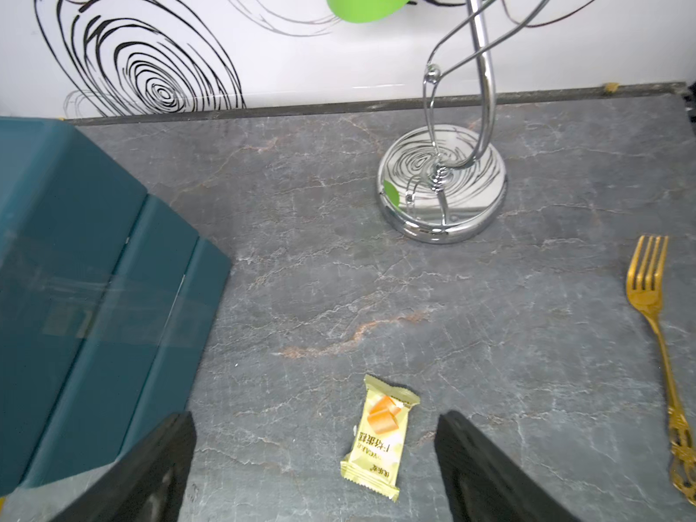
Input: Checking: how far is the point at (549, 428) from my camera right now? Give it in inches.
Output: 11.1 inches.
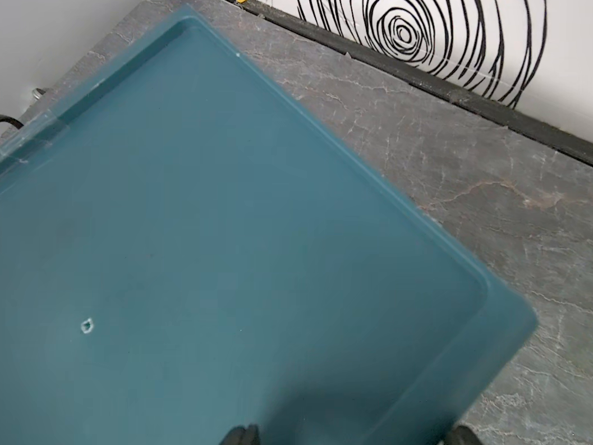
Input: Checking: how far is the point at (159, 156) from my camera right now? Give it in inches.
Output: 6.1 inches.
